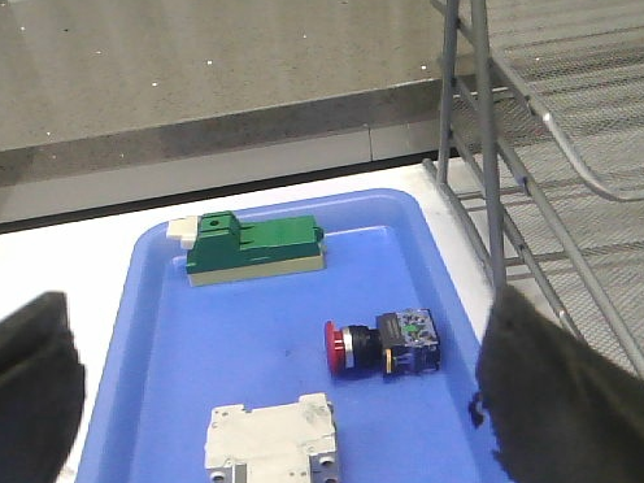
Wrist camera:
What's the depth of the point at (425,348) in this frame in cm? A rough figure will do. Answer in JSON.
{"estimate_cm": 44}
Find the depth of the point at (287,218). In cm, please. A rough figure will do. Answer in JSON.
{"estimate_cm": 57}
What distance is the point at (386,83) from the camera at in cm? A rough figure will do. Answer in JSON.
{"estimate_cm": 63}
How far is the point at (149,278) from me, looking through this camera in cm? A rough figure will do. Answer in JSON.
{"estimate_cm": 55}
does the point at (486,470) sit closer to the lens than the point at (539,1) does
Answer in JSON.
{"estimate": true}
